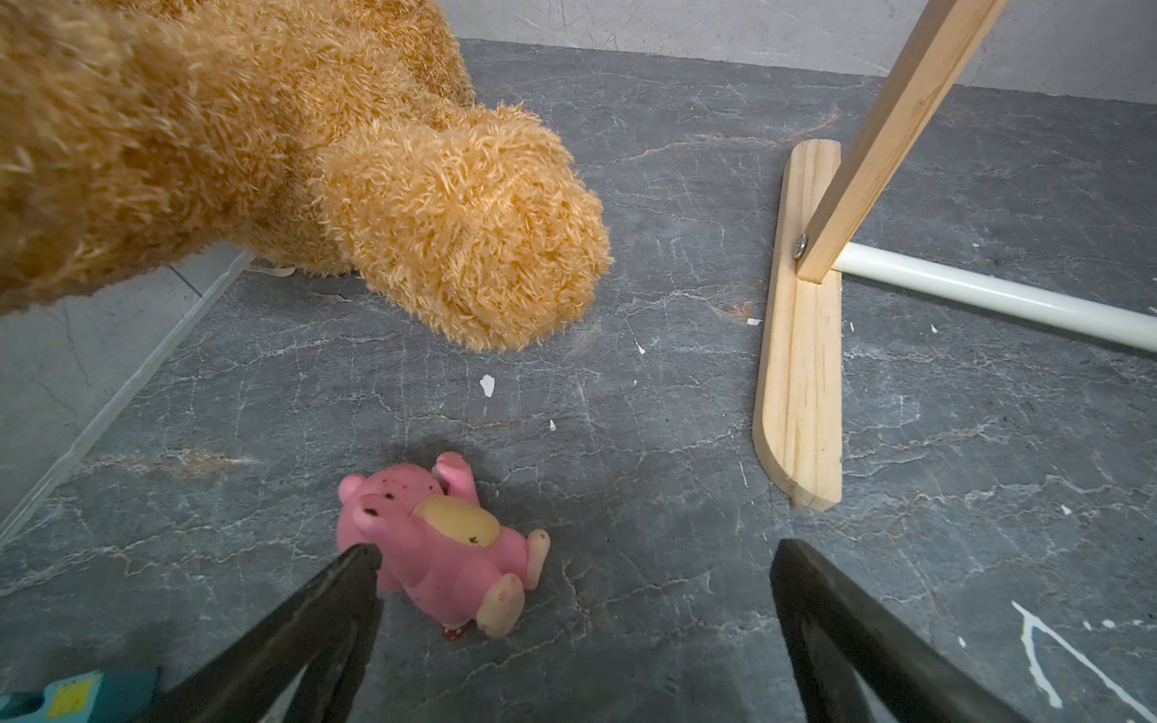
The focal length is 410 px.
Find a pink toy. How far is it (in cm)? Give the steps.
Pixel: (464, 566)
Opposite edges: (370, 477), (520, 613)
Span in the image = √((520 - 370)² + (613 - 477)²) = 202 px
True span ≈ 5.8 cm
Depth = focal length · true span / span in the image = 410 · 5.8 / 202 = 11.8 cm
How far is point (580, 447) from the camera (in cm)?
16.3
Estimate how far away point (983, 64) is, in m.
0.340
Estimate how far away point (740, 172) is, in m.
0.266
